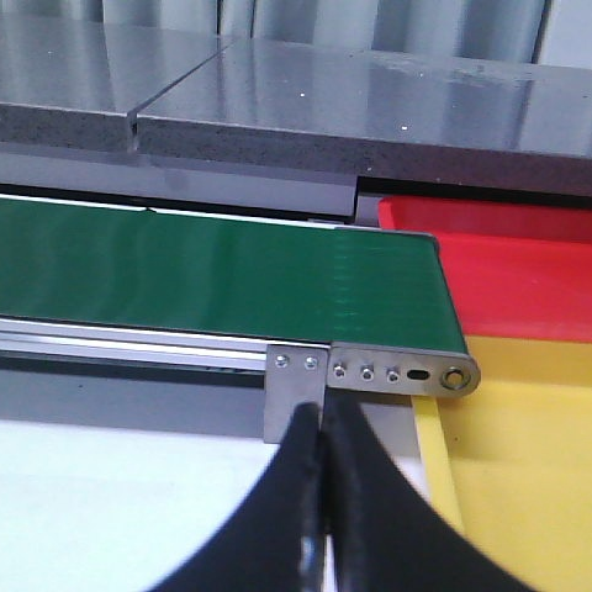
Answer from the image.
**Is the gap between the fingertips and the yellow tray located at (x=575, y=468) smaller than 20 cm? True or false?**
false

